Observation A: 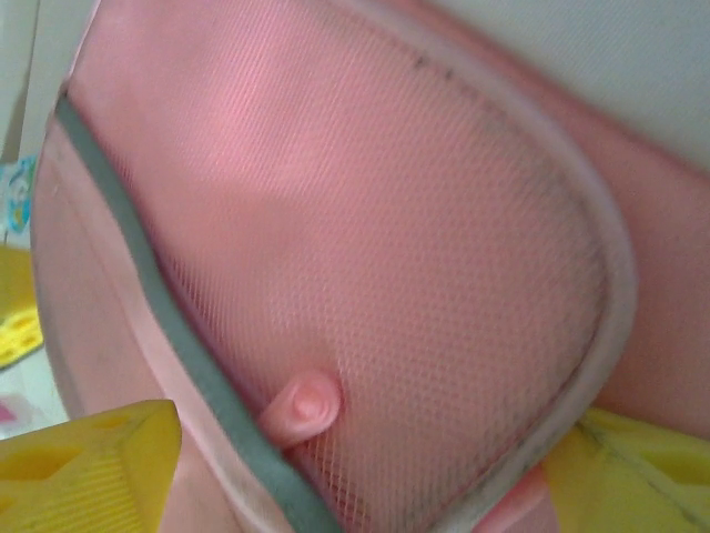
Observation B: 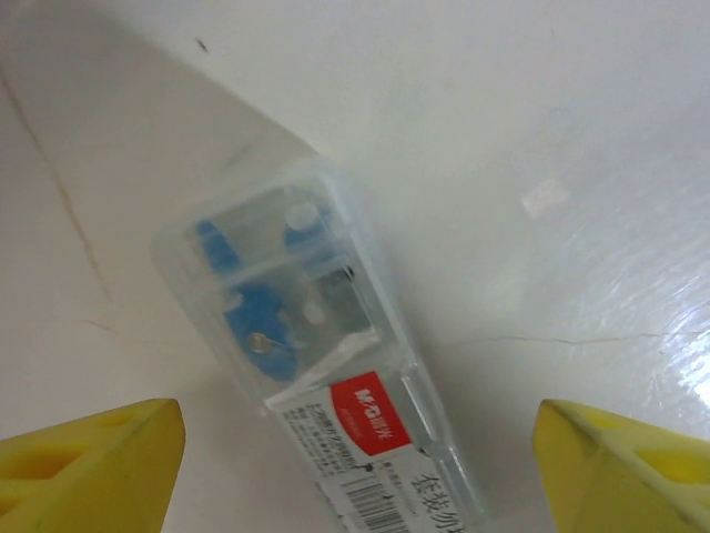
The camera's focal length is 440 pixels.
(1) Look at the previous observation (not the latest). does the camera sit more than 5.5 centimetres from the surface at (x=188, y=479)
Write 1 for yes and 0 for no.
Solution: 1
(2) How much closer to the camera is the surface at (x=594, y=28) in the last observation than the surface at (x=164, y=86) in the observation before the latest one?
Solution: 6.2 centimetres
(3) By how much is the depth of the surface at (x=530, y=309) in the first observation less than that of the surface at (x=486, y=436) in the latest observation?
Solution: 4.9 centimetres
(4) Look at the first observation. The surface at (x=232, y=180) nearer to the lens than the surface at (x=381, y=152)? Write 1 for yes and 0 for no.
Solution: 0
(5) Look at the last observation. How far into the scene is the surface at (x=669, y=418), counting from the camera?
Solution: 12.2 centimetres
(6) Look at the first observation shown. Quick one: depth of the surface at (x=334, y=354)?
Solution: 9.9 centimetres
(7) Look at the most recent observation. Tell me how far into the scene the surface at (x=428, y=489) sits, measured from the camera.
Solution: 11.9 centimetres
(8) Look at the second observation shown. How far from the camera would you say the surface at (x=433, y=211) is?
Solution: 9.9 centimetres
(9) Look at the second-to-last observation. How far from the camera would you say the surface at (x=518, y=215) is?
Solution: 8.0 centimetres
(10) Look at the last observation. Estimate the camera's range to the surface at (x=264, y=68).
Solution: 8.6 centimetres
